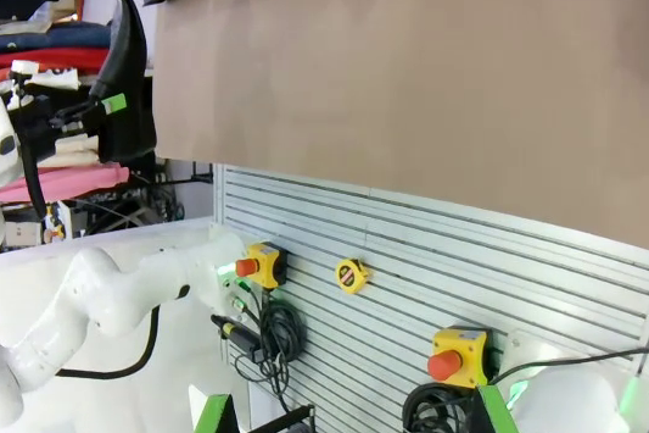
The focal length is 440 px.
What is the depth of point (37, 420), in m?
1.601
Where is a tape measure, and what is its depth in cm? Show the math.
Location: (351, 271)
Edges: (339, 263), (362, 287)
Size in the image = √((362 − 339)² + (287 − 263)²) = 33 px
Physical size ≈ 6.2 cm
Distance = focal length × physical size / size in the image = 440 × 6.2 / 33 = 82.7 cm
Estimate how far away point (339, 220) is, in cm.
81.2
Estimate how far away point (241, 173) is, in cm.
100.2
